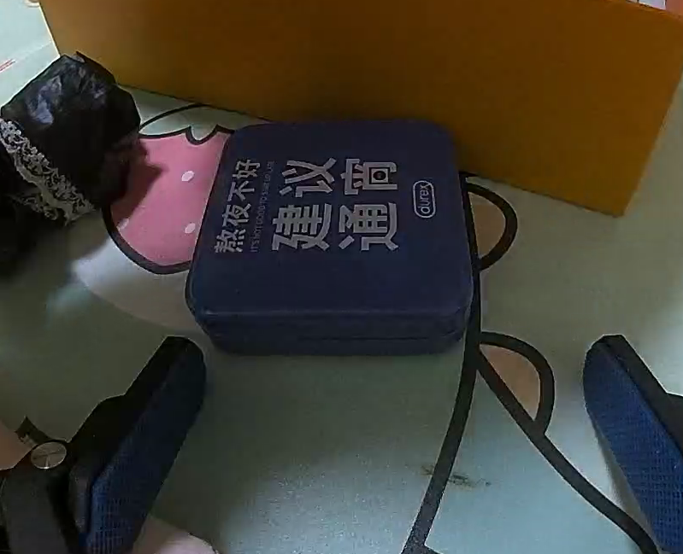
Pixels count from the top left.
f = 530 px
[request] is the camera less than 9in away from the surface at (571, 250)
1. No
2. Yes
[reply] 2
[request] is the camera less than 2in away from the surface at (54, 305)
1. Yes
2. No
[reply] 2
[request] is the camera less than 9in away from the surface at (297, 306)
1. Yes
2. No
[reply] 1
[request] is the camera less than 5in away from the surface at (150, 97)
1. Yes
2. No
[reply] 2
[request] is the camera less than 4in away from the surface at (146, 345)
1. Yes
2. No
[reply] 2
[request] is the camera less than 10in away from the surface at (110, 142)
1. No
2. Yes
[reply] 2
